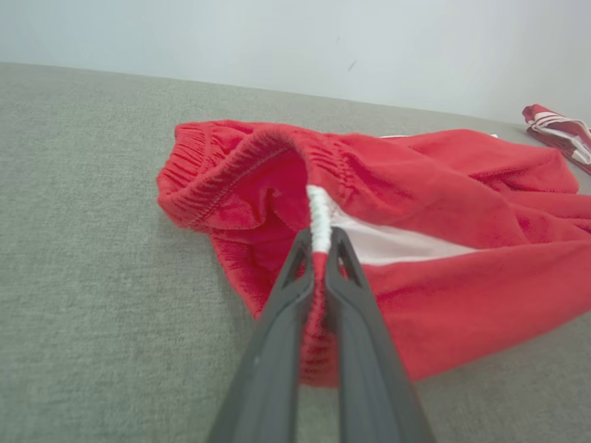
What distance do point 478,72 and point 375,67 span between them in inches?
8.40

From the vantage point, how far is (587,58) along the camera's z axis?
61.5 cm

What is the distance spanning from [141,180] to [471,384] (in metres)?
0.21

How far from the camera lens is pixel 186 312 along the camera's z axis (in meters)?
0.15

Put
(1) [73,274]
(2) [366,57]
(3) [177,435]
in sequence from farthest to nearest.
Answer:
(2) [366,57] > (1) [73,274] > (3) [177,435]

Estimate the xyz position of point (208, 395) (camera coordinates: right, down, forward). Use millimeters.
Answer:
(-33, 68, 127)

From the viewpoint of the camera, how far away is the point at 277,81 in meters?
0.54

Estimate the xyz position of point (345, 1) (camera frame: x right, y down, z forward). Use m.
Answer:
(0.075, -0.328, 0.483)

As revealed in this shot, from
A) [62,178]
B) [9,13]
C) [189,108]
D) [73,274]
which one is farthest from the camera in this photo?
[9,13]

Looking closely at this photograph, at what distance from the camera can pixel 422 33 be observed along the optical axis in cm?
53.3

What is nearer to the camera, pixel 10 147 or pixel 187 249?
pixel 187 249

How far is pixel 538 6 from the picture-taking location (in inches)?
21.05

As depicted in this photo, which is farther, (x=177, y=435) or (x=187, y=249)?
(x=187, y=249)

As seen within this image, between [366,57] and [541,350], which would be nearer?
[541,350]

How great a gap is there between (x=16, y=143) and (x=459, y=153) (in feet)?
0.98

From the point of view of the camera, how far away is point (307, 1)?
0.47 meters

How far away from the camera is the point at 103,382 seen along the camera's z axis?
0.408 feet

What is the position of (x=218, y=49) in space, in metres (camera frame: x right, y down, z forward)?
(-0.113, -0.255, 0.494)

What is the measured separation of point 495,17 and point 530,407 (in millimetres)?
631

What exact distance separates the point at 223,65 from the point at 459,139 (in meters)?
0.39

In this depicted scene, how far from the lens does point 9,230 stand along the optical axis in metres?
0.16

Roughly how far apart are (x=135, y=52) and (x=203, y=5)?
4.61 inches

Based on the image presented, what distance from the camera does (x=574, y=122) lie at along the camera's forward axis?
0.39m
